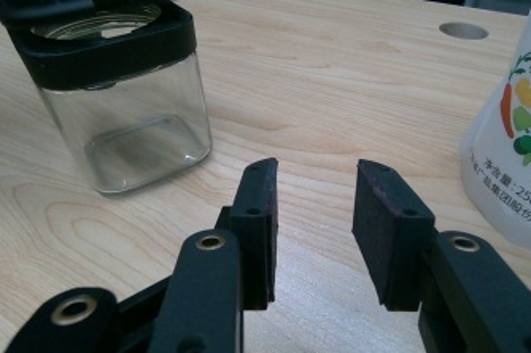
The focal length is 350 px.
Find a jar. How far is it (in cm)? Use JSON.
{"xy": [110, 61], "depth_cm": 14.2}
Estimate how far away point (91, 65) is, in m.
0.14
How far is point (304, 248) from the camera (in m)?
0.17
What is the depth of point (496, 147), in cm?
15.9
